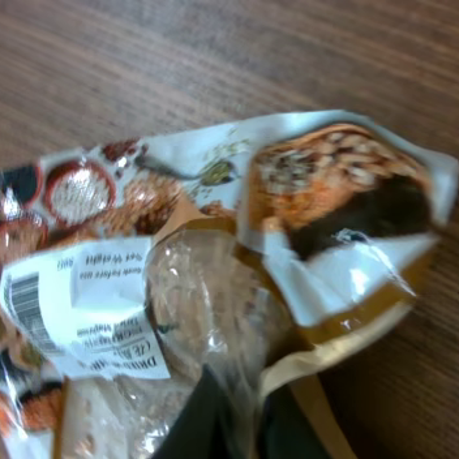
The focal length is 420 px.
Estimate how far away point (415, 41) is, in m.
0.10
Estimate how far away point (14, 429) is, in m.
0.13
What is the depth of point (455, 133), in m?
0.10
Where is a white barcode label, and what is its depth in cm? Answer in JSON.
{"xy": [71, 288], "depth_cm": 11.1}
